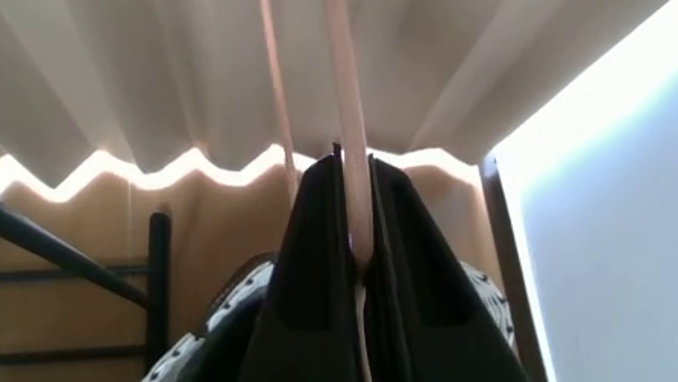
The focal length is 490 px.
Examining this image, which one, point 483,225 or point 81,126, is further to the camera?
point 483,225

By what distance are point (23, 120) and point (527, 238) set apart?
3.197 feet

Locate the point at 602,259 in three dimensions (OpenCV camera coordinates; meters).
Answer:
(0.434, 0.114, 0.827)

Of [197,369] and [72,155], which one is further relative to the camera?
[72,155]

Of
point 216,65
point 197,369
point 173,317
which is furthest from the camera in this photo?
point 173,317

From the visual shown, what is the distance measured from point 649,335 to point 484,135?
49.8 centimetres

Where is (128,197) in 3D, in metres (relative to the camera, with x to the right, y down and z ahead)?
(-0.435, 0.014, 0.999)

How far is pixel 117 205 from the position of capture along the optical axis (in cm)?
99.1

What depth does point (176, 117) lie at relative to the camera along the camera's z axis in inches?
36.34

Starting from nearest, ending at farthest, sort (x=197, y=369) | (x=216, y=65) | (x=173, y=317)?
(x=197, y=369) → (x=216, y=65) → (x=173, y=317)

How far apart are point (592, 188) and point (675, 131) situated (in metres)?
0.18

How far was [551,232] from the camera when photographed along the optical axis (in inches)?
37.36

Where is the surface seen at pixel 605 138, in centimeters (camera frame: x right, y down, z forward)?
(42.1, -8.3, 79.5)

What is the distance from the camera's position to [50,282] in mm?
927

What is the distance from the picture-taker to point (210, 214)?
1027 millimetres

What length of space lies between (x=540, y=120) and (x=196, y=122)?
65.6 cm

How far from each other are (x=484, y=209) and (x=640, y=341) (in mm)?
473

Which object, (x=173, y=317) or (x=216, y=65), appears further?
(x=173, y=317)

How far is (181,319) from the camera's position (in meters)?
0.96

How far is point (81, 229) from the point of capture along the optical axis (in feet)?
3.17

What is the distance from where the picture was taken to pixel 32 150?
910 mm

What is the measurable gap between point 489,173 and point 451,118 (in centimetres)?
19.0

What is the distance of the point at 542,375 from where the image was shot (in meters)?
0.98
